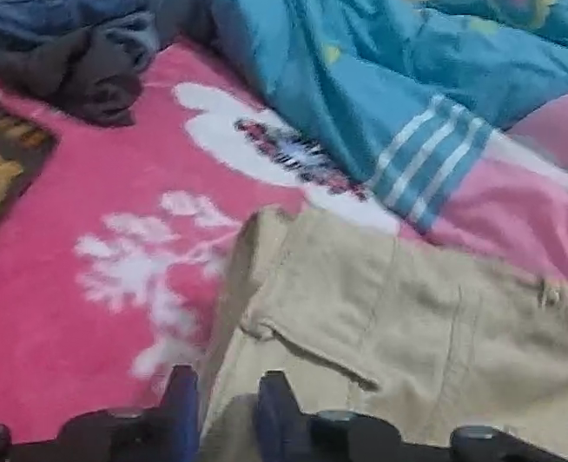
**Question:** I'm trying to tell which is farther from the camera, the spot at (270, 49) or the spot at (90, 14).
**Answer:** spot at (270, 49)

**Question:** I'm trying to tell which is farther from the camera, the spot at (85, 217) or the spot at (148, 36).
**Answer:** spot at (148, 36)

**Question:** I'm trying to tell which is farther from the camera, the spot at (384, 162) or the spot at (201, 310).
**Answer:** spot at (384, 162)

**Question:** How much is the distance from the spot at (85, 217) to the spot at (201, 310) (mm)?
**Answer:** 71

